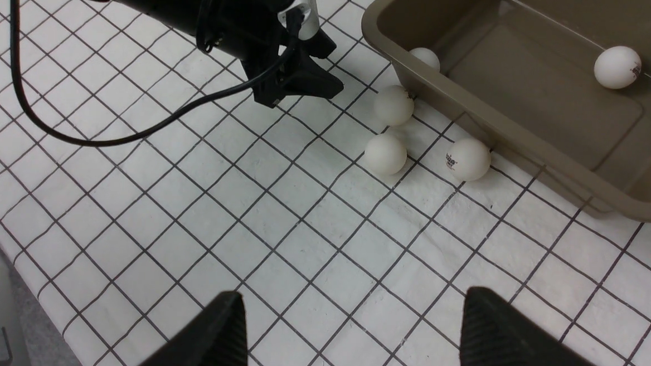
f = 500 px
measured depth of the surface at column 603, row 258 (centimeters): 38.0
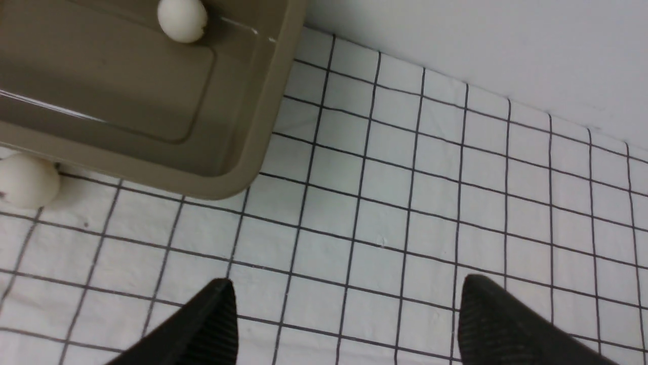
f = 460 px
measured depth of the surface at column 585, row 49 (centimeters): 40.2
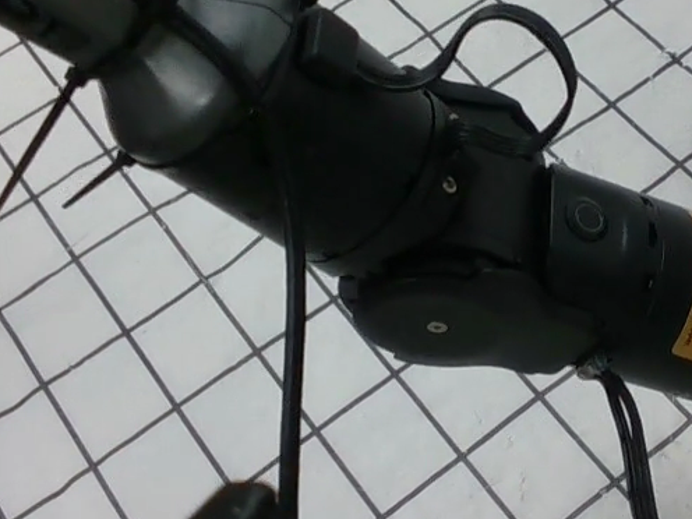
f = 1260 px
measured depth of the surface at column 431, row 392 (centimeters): 44.4
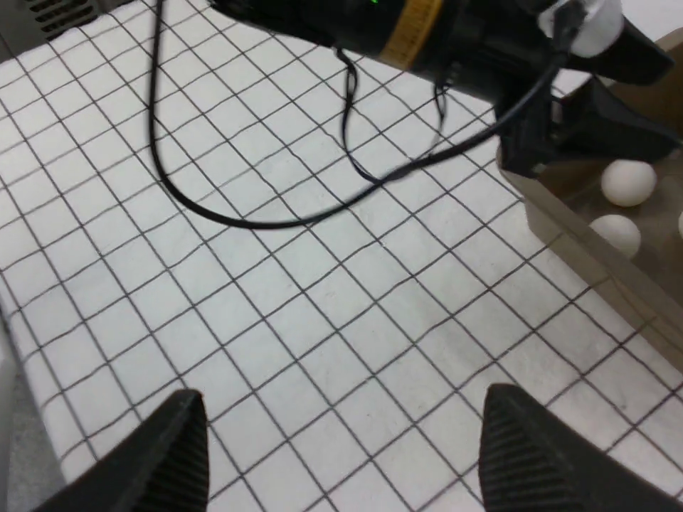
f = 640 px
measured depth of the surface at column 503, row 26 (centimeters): 29.4
